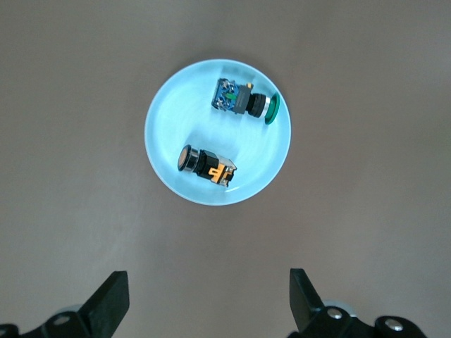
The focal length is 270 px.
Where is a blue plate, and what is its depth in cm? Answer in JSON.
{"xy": [182, 117], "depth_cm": 34.2}
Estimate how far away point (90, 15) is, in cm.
29.4
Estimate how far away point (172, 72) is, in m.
0.326
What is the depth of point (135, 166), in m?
0.354
